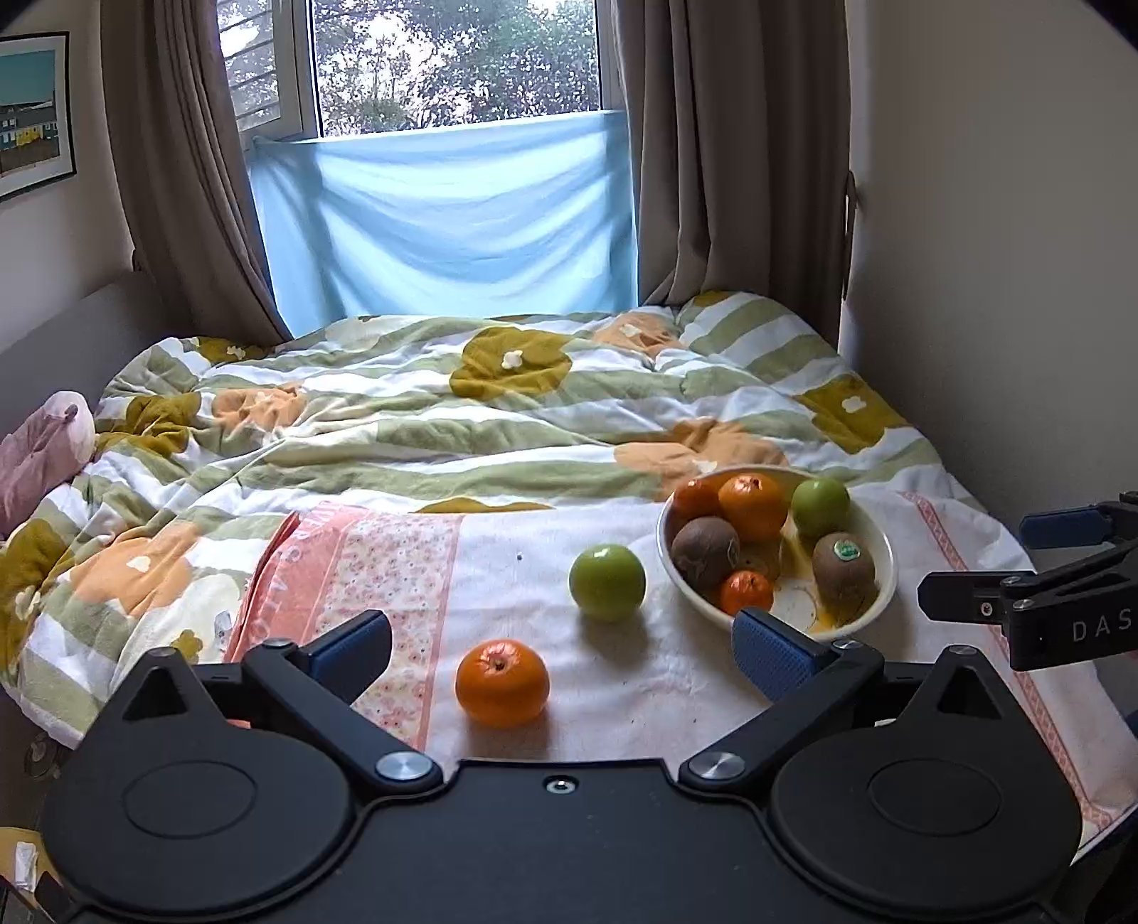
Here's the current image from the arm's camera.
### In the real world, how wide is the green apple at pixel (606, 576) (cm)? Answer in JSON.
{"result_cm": 5.5}

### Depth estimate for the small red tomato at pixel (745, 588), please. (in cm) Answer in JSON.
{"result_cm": 35.6}

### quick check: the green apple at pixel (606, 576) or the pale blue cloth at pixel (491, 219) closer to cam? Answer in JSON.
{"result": "green apple"}

